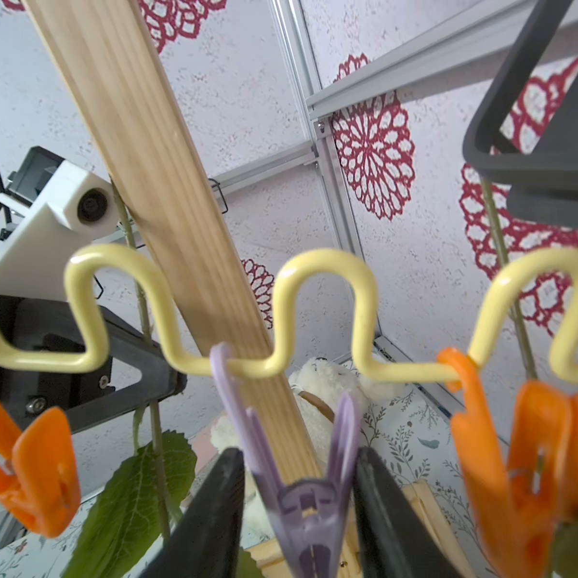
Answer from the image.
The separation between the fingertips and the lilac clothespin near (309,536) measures 1.6 cm.
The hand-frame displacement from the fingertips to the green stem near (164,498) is 6.6 cm to the left, 7.0 cm down and 3.4 cm forward.
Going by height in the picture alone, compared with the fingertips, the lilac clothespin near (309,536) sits lower.
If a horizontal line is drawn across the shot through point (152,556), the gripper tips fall above it.
